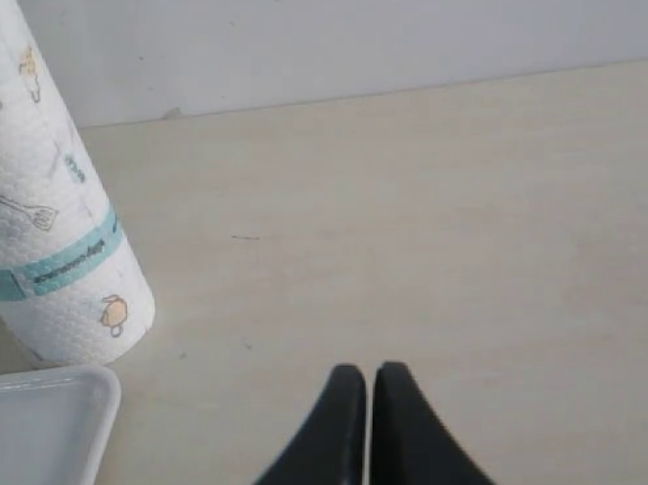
Input: Which way in the image, up or down, should the robot move the paper towel roll at (42, 241) to put it at the white tray at (33, 429)?
Output: down
Input: would the gripper's fingertips end up short of the white tray at (33, 429) after going 83 mm forward? Write 1 for yes and 0 for no.
Output: 1
Input: How should the gripper move sideways to get away from the white tray at (33, 429): to the left or to the right?
Output: right
Input: Which sideways move, left or right, gets the gripper away from the paper towel roll at (42, 241)?
Output: right
